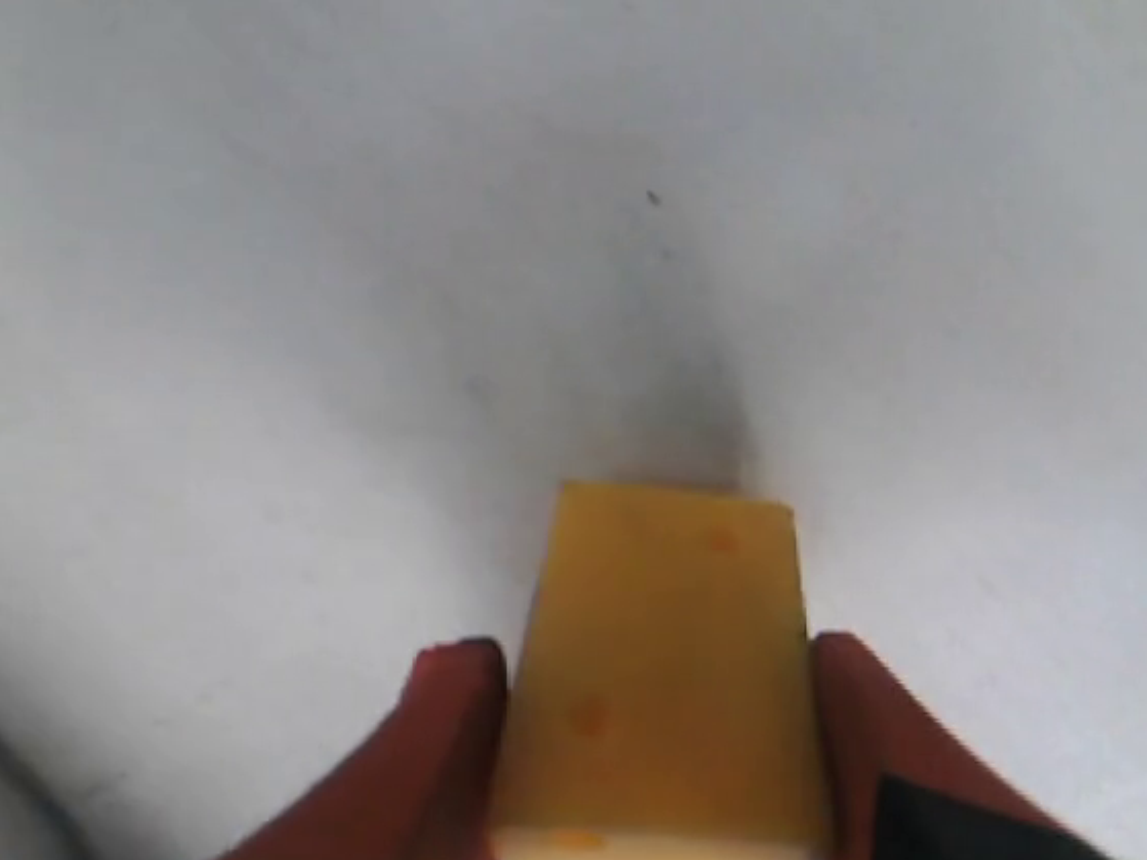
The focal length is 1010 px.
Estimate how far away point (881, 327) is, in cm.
13.9
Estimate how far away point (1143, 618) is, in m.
0.145
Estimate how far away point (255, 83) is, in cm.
14.0
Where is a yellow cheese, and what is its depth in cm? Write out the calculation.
Pixel: (661, 801)
Opposite edges: (511, 707), (814, 725)
Span in pixels = √((814 - 511)² + (725 - 707)²) = 304 px
Real span ≈ 3.1 cm
Depth = focal length · real span / span in pixels = 1010 · 3.1 / 304 = 10.3 cm
